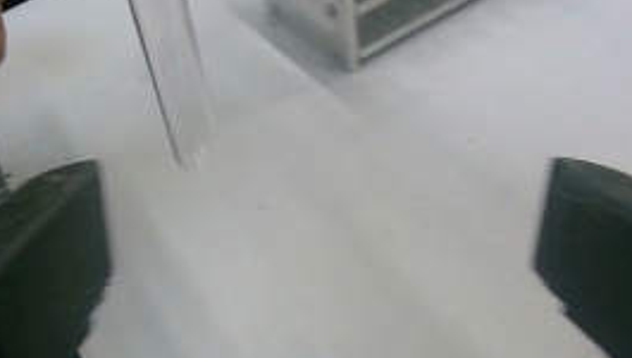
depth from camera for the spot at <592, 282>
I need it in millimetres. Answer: 88 millimetres.
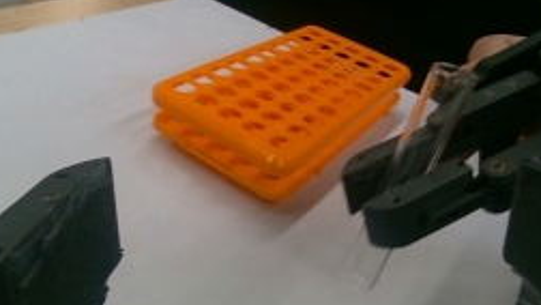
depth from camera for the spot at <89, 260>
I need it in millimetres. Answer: 86 millimetres.
